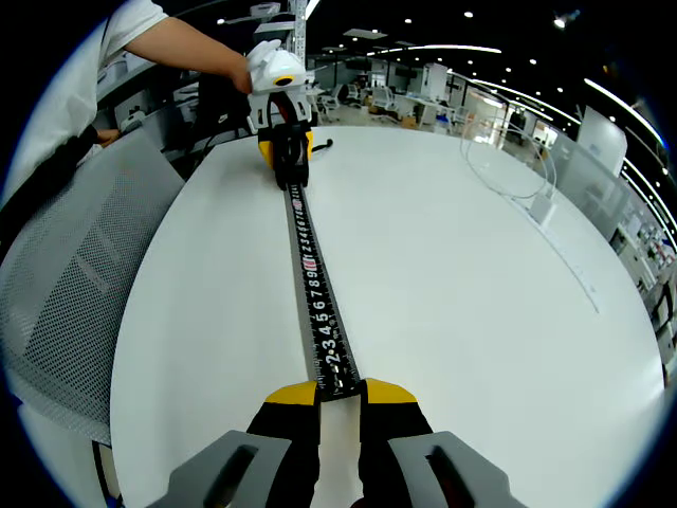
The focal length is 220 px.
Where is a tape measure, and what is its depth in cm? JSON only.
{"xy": [336, 375], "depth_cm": 11.4}
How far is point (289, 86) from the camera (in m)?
0.241
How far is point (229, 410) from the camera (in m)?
0.106
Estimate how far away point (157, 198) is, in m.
0.263
